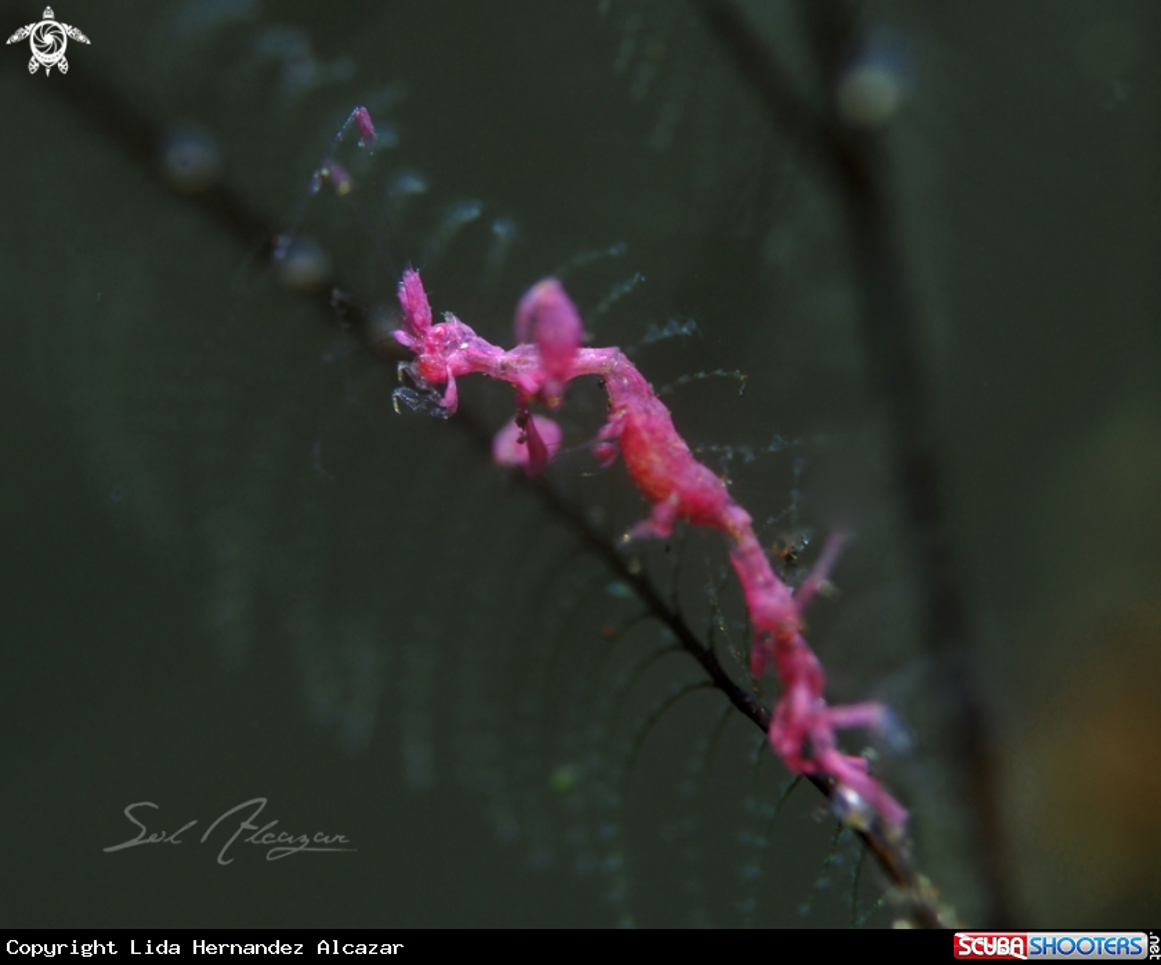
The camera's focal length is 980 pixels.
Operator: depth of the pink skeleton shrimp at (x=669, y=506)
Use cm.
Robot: Its depth is about 1.7cm.
